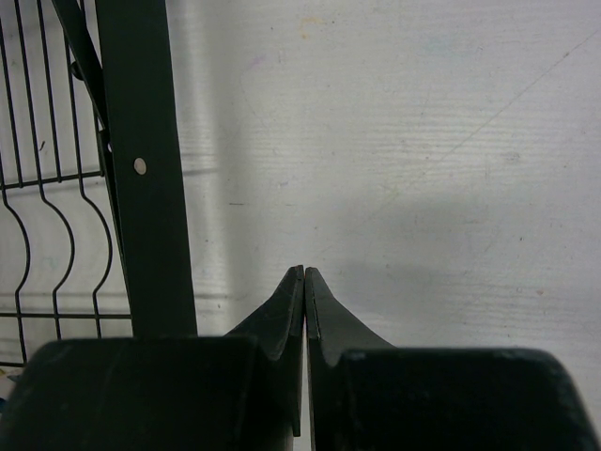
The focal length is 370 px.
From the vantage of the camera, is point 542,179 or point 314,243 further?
point 314,243

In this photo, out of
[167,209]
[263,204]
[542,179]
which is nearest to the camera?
[542,179]

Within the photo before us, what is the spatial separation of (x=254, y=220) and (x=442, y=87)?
0.420 feet

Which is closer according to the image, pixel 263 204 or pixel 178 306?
pixel 178 306

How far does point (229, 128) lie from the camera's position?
0.23 m

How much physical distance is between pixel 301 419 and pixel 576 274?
157 millimetres

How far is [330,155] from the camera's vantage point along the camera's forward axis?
210 millimetres

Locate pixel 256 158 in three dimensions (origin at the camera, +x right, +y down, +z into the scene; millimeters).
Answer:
(-31, -44, 223)

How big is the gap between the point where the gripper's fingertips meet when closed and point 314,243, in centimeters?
7.0

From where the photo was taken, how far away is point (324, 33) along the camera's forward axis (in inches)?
8.02

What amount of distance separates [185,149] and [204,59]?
0.06m

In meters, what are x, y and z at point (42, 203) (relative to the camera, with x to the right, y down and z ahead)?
(-0.198, -0.021, 0.272)

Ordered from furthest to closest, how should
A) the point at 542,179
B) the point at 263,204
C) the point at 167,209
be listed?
1. the point at 263,204
2. the point at 167,209
3. the point at 542,179

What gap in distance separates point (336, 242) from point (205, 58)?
0.14 meters

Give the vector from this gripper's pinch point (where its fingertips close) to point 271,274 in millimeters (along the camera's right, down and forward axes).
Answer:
(-21, 9, 79)

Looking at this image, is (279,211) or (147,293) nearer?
(147,293)

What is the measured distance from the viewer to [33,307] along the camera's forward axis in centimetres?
28.7

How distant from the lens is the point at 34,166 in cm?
27.1

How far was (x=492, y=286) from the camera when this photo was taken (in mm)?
192

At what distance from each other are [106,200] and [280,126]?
0.445 feet

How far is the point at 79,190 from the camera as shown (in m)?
0.26

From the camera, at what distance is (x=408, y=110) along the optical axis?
195 millimetres

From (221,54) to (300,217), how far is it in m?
0.11

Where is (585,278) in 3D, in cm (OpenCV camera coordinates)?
(13.6, 2.3, 17.9)

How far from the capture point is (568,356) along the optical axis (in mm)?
185

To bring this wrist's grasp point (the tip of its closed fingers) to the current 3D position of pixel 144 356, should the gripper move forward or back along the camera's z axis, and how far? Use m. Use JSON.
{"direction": "back", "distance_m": 0.116}

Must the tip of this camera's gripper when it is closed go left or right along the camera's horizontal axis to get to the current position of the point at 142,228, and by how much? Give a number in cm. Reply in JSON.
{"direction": "left", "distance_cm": 8.2}
